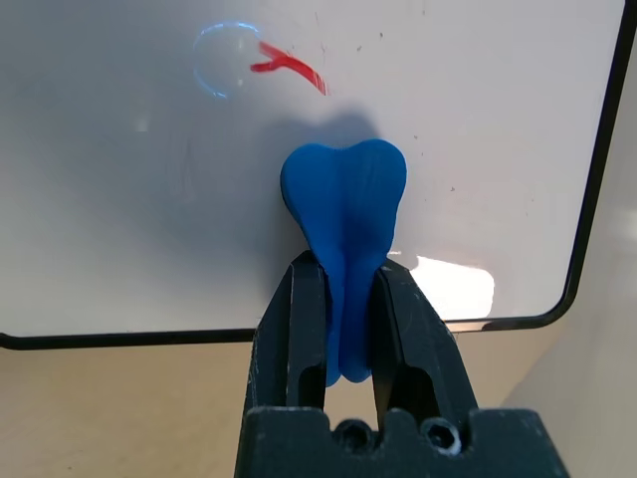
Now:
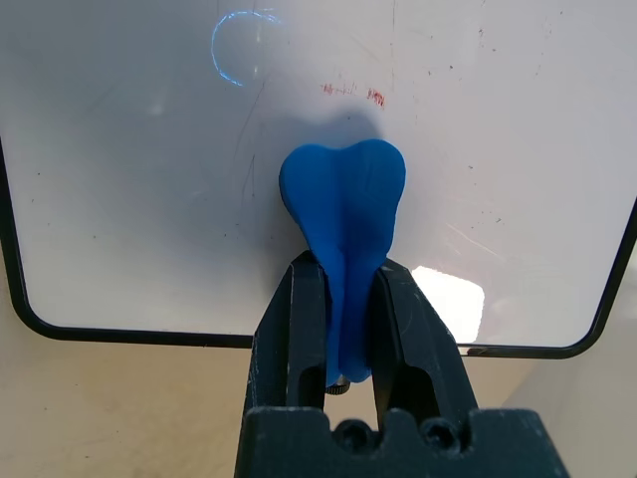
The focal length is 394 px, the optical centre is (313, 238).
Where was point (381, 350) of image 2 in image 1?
on the gripper
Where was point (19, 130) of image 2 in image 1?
out of view
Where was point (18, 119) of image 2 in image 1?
out of view
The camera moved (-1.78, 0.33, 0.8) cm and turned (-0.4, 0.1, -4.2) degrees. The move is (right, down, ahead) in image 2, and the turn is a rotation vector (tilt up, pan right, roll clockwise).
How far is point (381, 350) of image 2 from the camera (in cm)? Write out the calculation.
Match in image 1: it moves with the camera, so can't triangulate
Depth: about 9.8 cm
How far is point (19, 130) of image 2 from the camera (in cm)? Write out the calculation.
Match in image 1: out of view, so can't triangulate
Depth: about 11.6 cm
